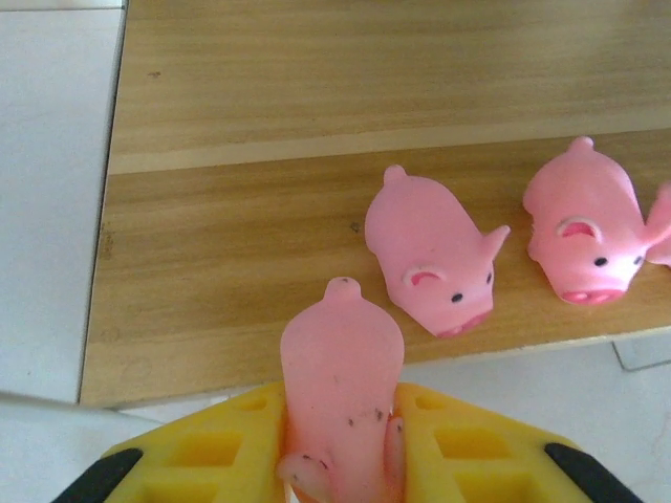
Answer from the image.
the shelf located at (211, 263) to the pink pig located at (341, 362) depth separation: 5.5 centimetres.
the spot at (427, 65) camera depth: 17.5 centimetres.
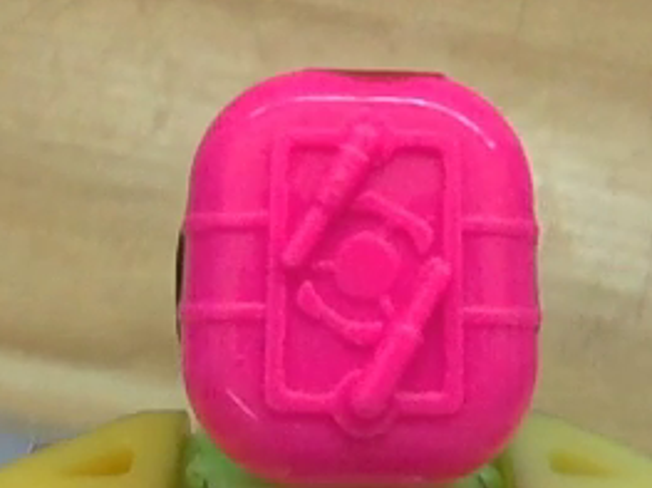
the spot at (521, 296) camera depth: 7.3 centimetres.
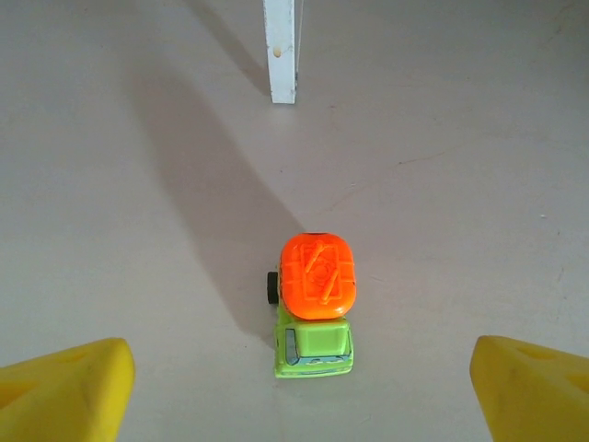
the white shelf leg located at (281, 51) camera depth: 15.2 centimetres.
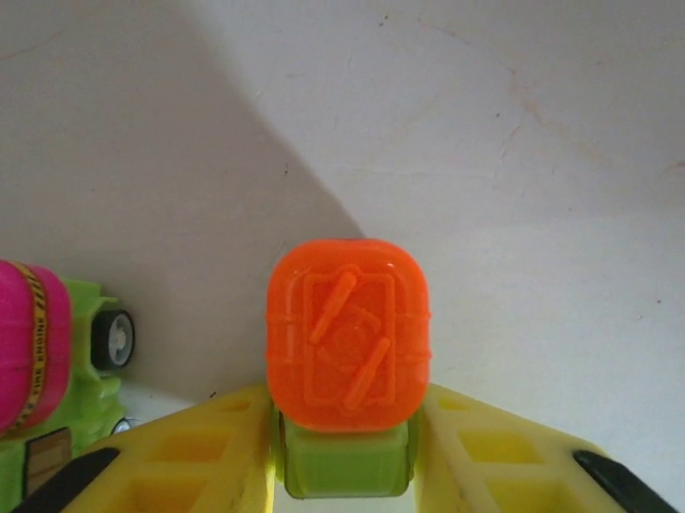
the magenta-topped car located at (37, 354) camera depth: 6.8 centimetres.
